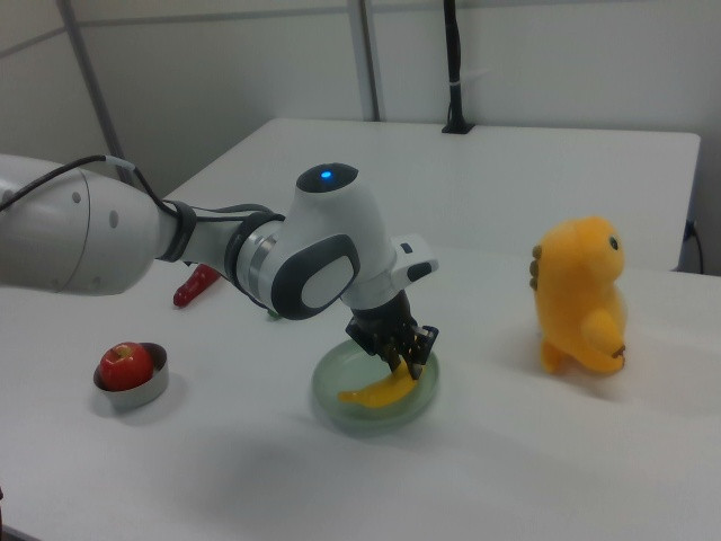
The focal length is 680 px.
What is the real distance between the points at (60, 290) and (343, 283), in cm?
29.4
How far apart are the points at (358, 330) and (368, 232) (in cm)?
22.0
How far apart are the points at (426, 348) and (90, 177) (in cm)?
48.5
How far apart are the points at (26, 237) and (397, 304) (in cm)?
45.6
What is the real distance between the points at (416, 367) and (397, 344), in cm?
6.5
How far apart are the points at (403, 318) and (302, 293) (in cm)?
19.4
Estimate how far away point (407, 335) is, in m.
0.896
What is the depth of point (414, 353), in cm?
94.1
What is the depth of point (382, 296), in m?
0.827
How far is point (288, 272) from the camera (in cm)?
71.8
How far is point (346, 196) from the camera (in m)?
0.736
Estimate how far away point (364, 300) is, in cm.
82.6
